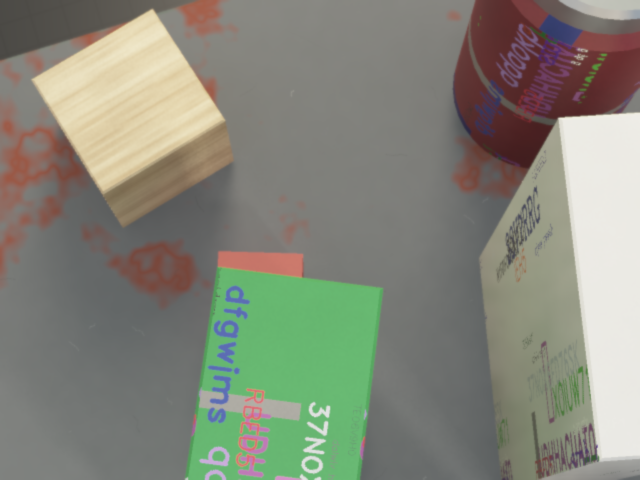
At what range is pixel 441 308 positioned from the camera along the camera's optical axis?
0.50 meters

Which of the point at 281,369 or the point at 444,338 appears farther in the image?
the point at 444,338

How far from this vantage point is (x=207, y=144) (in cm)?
47.7

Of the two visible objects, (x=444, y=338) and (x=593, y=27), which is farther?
(x=444, y=338)

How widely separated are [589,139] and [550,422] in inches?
3.54

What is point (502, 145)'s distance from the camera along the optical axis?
493mm

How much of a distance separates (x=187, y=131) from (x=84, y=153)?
3.7 cm

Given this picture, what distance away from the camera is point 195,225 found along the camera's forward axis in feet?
1.67

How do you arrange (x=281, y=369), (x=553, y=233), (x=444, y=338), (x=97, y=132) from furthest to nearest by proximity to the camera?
(x=444, y=338)
(x=97, y=132)
(x=553, y=233)
(x=281, y=369)

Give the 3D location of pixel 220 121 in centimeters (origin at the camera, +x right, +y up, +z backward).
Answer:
(-3.6, 4.3, -46.5)

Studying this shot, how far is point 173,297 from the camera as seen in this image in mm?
502

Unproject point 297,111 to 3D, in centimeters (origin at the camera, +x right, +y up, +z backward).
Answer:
(-0.9, 5.2, -52.0)

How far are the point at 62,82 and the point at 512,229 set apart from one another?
171mm

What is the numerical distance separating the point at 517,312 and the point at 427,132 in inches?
4.60

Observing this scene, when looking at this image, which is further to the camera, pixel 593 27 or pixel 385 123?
pixel 385 123

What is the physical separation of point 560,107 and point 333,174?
0.11 metres

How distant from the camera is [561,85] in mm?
419

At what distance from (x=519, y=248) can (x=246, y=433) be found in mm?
135

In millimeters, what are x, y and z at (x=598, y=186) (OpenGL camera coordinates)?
(72, 14, -335)

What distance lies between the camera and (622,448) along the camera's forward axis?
319 mm

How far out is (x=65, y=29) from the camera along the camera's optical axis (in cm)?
129.4

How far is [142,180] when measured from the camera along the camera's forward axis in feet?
1.54

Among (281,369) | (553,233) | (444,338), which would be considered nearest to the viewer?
(281,369)
